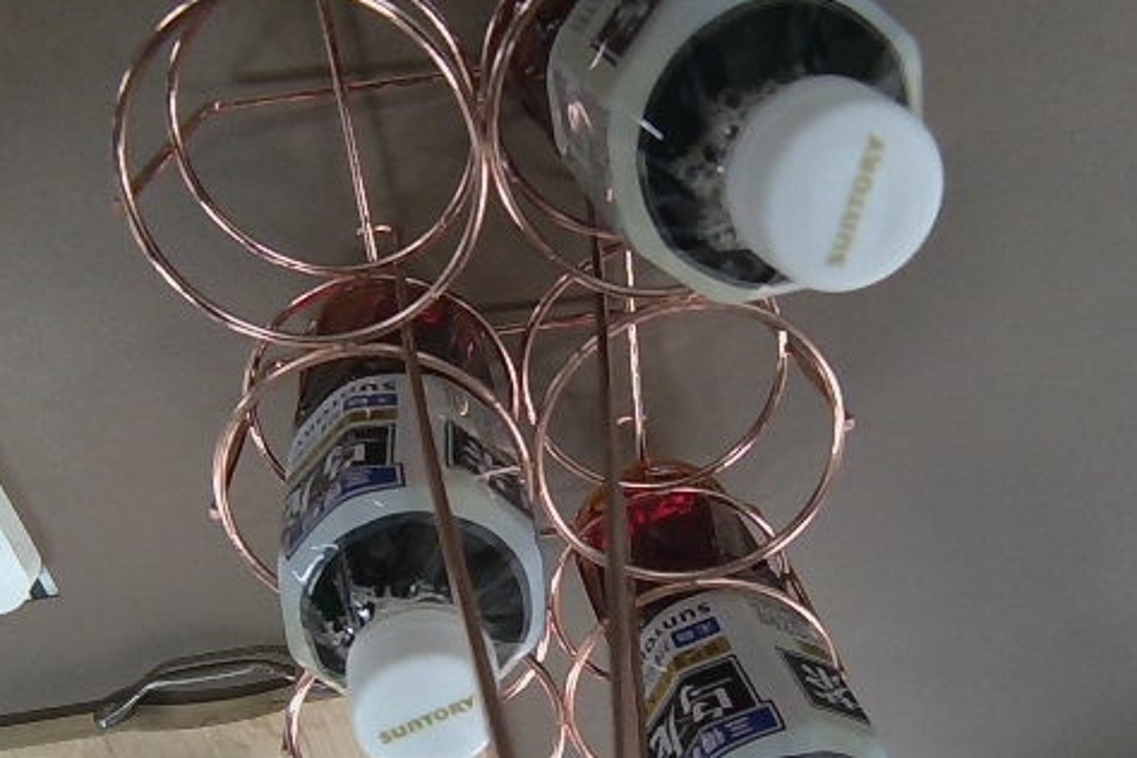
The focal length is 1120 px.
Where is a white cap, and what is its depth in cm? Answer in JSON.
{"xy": [835, 169], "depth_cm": 18.8}
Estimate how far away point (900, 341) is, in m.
0.420
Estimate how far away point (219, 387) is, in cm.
42.4
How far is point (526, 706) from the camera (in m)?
0.522
